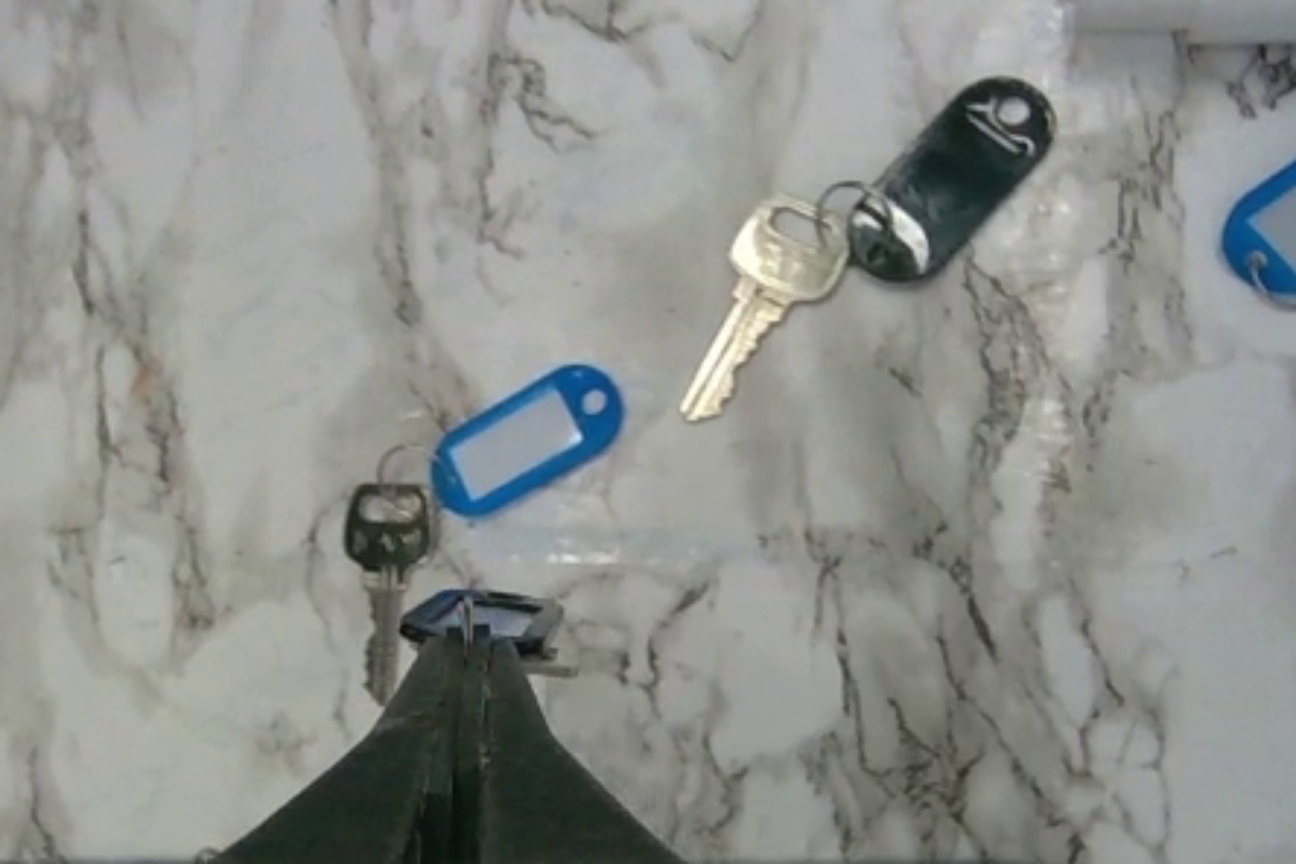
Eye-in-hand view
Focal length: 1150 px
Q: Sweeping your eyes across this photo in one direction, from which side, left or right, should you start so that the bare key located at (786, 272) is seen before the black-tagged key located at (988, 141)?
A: Left.
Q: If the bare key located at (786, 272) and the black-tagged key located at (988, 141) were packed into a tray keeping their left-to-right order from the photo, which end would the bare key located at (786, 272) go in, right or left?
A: Left.
